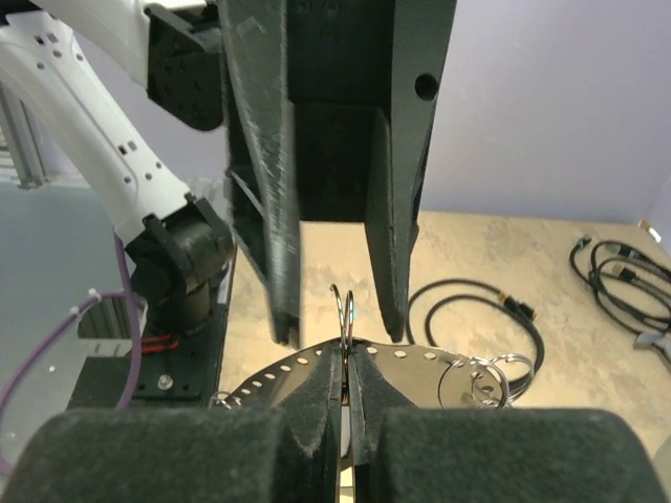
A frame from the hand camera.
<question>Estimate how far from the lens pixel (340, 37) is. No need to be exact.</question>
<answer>16 centimetres</answer>
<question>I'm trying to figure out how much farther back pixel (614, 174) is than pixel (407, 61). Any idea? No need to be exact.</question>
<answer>63 centimetres</answer>
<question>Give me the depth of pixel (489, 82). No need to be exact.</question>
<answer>66 centimetres</answer>
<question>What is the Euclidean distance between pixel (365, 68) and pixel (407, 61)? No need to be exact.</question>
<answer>2 centimetres</answer>
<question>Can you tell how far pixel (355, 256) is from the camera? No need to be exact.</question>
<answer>65 centimetres</answer>
